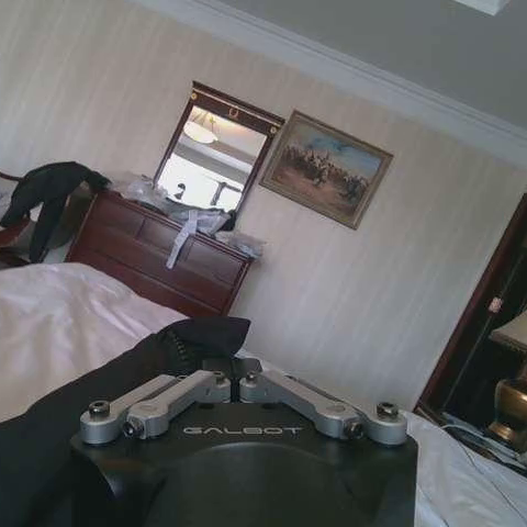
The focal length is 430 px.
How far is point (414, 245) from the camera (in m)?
3.189
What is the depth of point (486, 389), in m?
2.935
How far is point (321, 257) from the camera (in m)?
3.260
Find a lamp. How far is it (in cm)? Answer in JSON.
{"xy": [198, 129], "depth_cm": 326.4}
